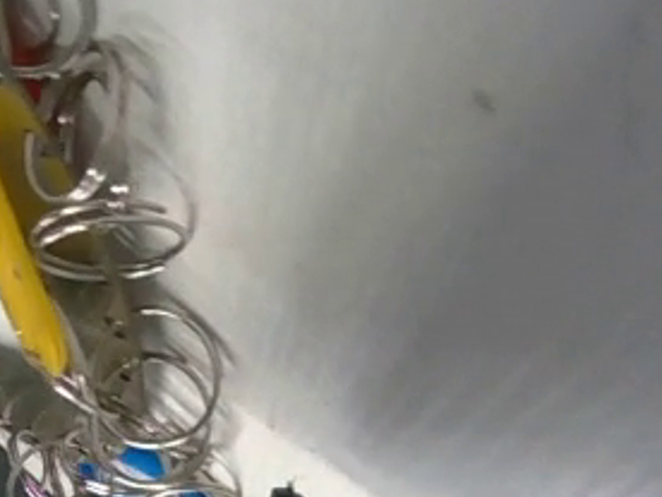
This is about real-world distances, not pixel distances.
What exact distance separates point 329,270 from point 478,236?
2.6 cm

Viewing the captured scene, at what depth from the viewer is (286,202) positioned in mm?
137

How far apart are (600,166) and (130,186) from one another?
0.250 feet

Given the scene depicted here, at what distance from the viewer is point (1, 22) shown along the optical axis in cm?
14.9

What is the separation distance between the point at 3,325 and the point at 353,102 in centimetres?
12.3

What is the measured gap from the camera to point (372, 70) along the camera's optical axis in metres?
0.116

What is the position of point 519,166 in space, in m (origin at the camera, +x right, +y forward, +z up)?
(0.019, 0.111, 0.008)

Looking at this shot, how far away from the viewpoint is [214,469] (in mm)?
187

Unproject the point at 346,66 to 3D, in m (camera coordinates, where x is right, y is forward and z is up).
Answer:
(0.001, 0.118, 0.020)

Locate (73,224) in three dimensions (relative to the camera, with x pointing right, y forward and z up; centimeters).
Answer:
(-3.9, 15.4, 0.4)

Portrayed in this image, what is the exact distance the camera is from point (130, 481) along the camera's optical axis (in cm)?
20.2

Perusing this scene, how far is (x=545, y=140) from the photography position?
0.351 ft

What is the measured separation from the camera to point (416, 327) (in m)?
0.133

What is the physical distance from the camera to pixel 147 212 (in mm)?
155

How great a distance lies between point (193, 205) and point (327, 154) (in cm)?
3.0

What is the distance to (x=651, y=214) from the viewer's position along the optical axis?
10.4 centimetres
